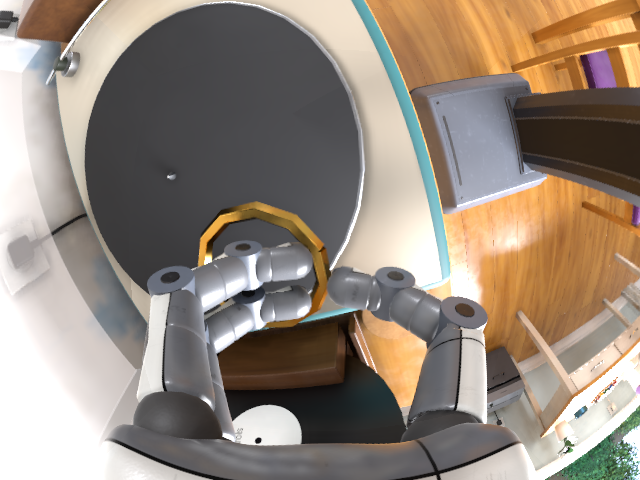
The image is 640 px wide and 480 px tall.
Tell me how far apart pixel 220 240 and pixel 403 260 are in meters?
0.139

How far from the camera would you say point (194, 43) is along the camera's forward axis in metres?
0.117

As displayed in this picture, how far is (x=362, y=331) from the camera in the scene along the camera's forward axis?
12.23 inches

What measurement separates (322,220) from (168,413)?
140 mm

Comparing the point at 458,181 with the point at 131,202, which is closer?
the point at 131,202

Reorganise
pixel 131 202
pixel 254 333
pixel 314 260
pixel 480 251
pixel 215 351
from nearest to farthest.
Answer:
1. pixel 215 351
2. pixel 314 260
3. pixel 131 202
4. pixel 254 333
5. pixel 480 251

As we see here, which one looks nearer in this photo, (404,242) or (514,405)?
(404,242)

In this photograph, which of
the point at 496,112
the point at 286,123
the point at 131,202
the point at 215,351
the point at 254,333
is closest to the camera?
the point at 215,351

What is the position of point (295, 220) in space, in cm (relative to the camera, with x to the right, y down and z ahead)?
(-1.0, -0.8, 10.2)

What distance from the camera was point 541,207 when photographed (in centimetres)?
92.9

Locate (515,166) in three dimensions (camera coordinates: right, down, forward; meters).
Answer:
(0.719, -0.270, 0.662)

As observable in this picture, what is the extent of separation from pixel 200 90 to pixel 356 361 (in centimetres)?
30.7

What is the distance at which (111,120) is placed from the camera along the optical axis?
0.141 metres

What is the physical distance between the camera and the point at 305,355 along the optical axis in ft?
0.850

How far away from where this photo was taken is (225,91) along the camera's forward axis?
131mm

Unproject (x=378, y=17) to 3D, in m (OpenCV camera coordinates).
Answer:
(0.251, -0.956, 0.712)

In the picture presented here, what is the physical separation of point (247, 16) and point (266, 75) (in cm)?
5.2

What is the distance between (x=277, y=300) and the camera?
0.106 meters

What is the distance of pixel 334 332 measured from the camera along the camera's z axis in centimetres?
28.0

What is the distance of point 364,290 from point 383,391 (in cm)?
17.9

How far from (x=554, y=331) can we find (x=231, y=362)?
2.345m

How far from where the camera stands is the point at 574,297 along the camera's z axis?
1.103 m

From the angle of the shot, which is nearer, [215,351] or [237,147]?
[215,351]
